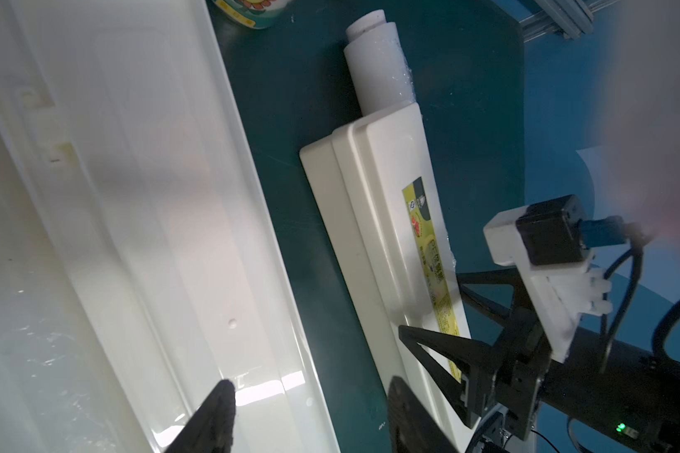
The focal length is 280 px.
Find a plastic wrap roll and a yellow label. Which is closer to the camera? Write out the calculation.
Plastic wrap roll: at (380, 73), depth ≈ 25.9 cm
Yellow label: at (225, 8), depth ≈ 21.6 cm
Depths: 21.6 < 25.9
Answer: yellow label
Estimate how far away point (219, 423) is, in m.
0.077
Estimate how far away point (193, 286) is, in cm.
18.9
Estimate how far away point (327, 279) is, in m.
0.295
